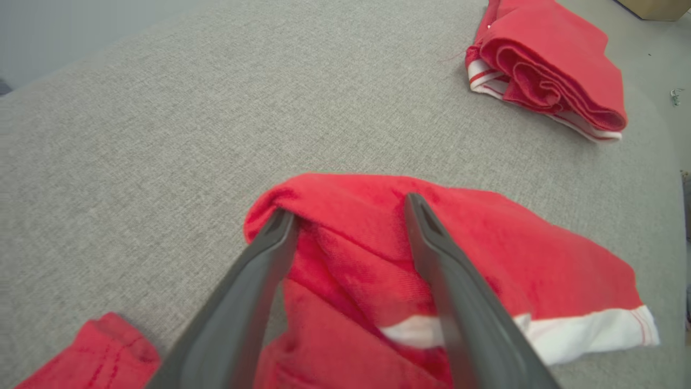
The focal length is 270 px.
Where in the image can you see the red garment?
[539,270]

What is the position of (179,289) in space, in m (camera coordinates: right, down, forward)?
(-0.070, 0.044, 0.109)

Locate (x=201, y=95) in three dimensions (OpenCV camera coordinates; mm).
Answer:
(-93, -59, 169)

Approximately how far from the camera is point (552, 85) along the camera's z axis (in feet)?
0.582

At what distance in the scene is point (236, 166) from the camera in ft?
0.470

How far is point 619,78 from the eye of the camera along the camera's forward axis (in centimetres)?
19.8

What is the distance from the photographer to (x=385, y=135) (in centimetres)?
17.0

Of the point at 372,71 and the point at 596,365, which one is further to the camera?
the point at 372,71

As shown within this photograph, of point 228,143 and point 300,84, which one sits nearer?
point 228,143

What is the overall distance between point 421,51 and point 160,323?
0.257 m

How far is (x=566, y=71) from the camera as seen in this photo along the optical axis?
0.557ft

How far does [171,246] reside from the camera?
0.385 feet

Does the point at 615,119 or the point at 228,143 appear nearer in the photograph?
the point at 228,143

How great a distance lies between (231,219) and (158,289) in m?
0.041

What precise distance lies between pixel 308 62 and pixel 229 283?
17.8 cm

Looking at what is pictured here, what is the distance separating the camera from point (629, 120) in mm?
239

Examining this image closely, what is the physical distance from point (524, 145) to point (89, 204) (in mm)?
264

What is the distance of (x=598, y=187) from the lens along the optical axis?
183 millimetres
